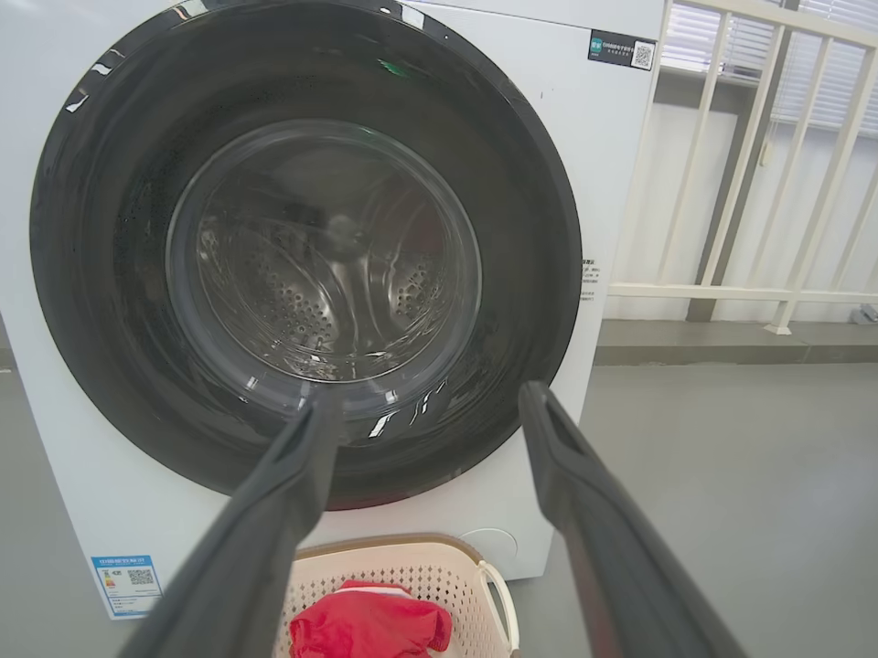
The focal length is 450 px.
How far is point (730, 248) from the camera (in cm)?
154.8
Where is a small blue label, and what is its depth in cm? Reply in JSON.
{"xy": [126, 572], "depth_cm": 50.9}
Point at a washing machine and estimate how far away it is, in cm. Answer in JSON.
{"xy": [296, 185], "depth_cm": 42.3}
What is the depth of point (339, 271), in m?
0.478
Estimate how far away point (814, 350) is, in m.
1.476
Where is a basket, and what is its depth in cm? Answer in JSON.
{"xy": [427, 563], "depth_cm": 56.1}
